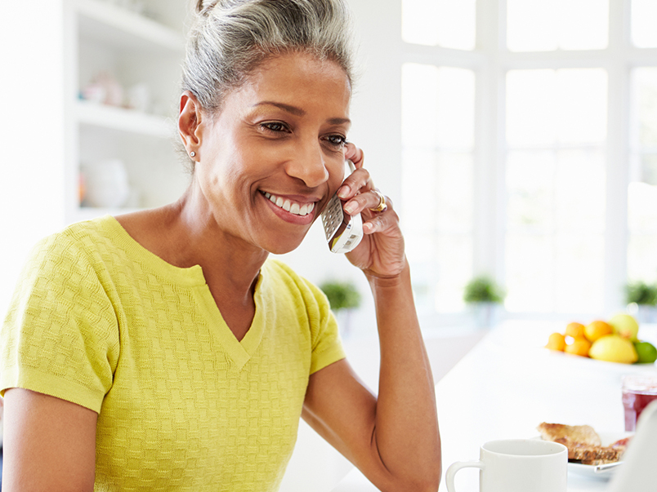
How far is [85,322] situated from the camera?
101 centimetres

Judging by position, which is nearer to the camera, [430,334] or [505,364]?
[505,364]

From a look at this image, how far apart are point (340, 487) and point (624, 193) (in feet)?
13.2

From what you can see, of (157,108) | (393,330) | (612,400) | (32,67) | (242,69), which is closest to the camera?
(242,69)

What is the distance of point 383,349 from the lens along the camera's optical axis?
1306 mm

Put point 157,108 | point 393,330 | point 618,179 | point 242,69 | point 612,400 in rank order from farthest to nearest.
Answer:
point 618,179 > point 157,108 > point 612,400 > point 393,330 > point 242,69

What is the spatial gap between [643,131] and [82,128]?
11.0 feet

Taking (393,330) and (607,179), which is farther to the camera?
(607,179)

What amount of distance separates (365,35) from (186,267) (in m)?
3.36

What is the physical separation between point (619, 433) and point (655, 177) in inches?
152

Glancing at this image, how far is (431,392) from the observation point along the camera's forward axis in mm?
1278

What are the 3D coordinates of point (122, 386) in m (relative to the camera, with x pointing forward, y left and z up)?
(1.04, 0.28, -0.19)

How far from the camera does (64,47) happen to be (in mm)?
2715

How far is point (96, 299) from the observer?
1.04 meters

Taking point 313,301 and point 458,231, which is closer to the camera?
point 313,301

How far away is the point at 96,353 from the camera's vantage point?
101cm

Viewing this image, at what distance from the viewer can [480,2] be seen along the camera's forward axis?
4811 mm

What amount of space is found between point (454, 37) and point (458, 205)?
108cm

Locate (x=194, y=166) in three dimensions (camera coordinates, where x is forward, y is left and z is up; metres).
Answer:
(1.22, 0.22, 0.13)

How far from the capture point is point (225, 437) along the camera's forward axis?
1.12 m

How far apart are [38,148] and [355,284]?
2044 millimetres

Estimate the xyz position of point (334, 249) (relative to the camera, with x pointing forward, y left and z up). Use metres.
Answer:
(1.29, -0.01, -0.01)

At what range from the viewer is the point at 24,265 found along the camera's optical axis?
1.06 m
